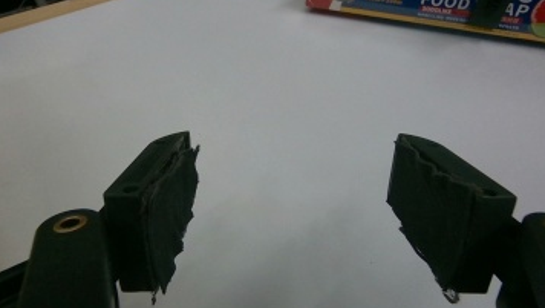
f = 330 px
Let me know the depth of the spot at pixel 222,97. approximately 26.0 cm
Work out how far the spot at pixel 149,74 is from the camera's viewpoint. approximately 28.2 cm
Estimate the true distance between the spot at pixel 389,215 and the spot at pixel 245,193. approximately 8.2 cm
